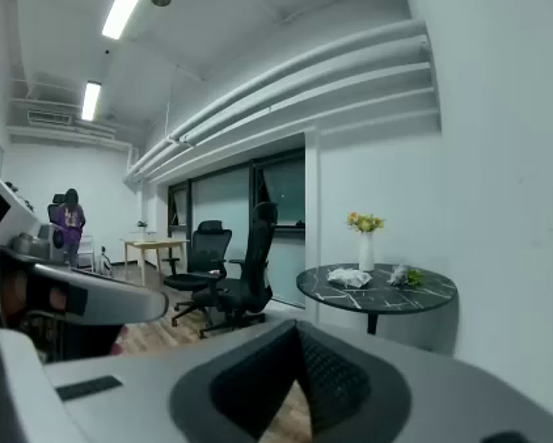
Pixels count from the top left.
What depth does the camera see point x=188, y=186 at? Report lengths in feet.

11.8 feet.

point x=326, y=131 or point x=477, y=199 nearer to camera

Point x=477, y=199.

how far away is point x=476, y=258 from the camera in this shot
Report lengths in feet.

1.5 feet.

point x=275, y=233 vs point x=235, y=177, which is further away

Point x=235, y=177.

What's the distance from my viewpoint to point x=364, y=256? Report lengths in feet.

3.6 feet.

